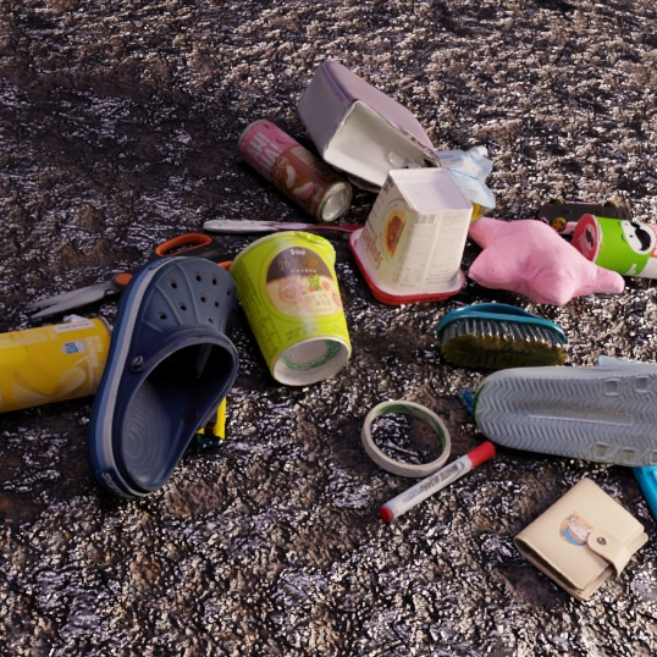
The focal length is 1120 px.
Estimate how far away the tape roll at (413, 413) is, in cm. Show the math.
Edges: (360, 438), (450, 438)
True size across the line of sight ≈ 8.6 cm
Size in the image = 450 - 360 = 90 px
Depth = focal length · true size / size in the image = 1120 · 8.6 / 90 = 107.0 cm
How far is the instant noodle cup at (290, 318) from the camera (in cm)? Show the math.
Edges: (272, 233), (317, 382)
True size across the line of sight ≈ 15.3 cm
Size in the image = √((317 - 272)² + (382 - 233)²) = 156 px
Depth = focal length · true size / size in the image = 1120 · 15.3 / 156 = 109.8 cm
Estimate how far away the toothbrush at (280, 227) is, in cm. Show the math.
Edges: (201, 226), (361, 227)
True size across the line of sight ≈ 18.1 cm
Size in the image = √((361 - 201)² + (227 - 226)²) = 160 px
Depth = focal length · true size / size in the image = 1120 · 18.1 / 160 = 126.7 cm
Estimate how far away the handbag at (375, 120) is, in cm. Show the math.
Edges: (313, 74), (437, 166)
True size across the line of sight ≈ 18.7 cm
Size in the image = √((437 - 313)² + (166 - 74)²) = 154 px
Depth = focal length · true size / size in the image = 1120 · 18.7 / 154 = 136.0 cm
